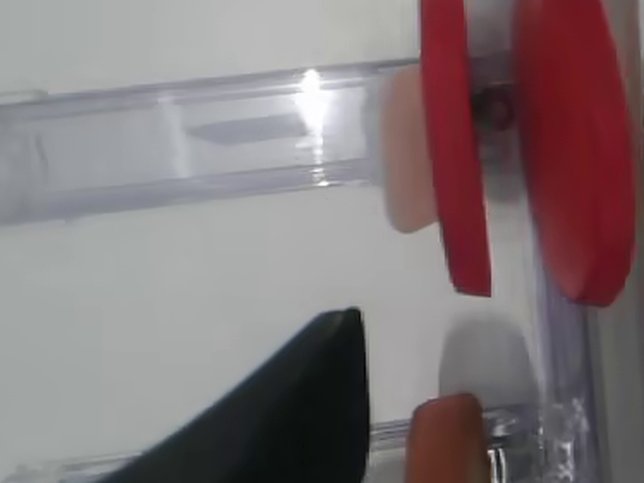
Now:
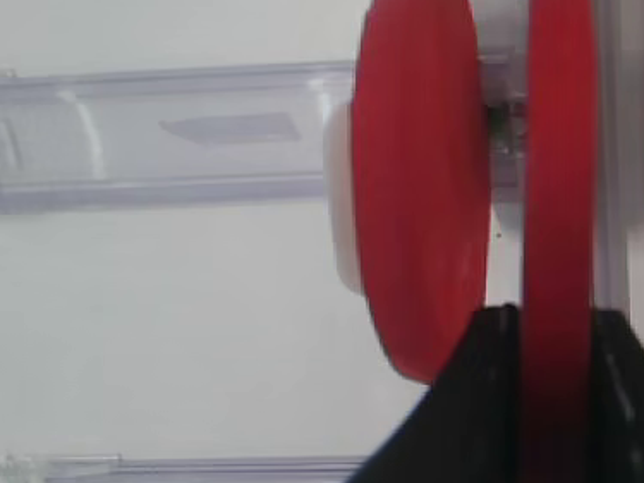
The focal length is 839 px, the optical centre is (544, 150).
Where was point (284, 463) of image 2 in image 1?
hidden
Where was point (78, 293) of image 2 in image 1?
[98, 293]
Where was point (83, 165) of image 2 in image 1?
[108, 172]
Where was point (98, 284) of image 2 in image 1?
[119, 283]
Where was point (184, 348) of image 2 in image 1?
[201, 337]
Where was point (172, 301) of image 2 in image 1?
[190, 293]
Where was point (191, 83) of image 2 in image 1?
[212, 90]
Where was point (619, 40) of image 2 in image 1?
hidden
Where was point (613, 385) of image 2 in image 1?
on the gripper
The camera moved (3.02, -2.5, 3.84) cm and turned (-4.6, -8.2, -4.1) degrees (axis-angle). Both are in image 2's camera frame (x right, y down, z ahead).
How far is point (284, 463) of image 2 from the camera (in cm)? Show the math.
In image 1: hidden, so can't triangulate
Depth ≈ 24.2 cm
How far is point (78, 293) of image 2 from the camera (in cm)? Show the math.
In image 1: (98, 293)
Lens distortion: small
Corrected for the turn = (98, 293) rotated by (4.6, 8.2, 4.1) degrees = (239, 192)
Disparity in x = 239 − 78 = 161 px
Pixels from centre = 239 − 544 = -305 px
Depth = (focal length × move right − pixels from centre × move ahead) ÷ disparity = (839 × 3.02 − (-305) × 3.84) ÷ 161 = (2533.78 − (-1171.2)) ÷ 161 = 3704.98 ÷ 161 = 23.0 cm
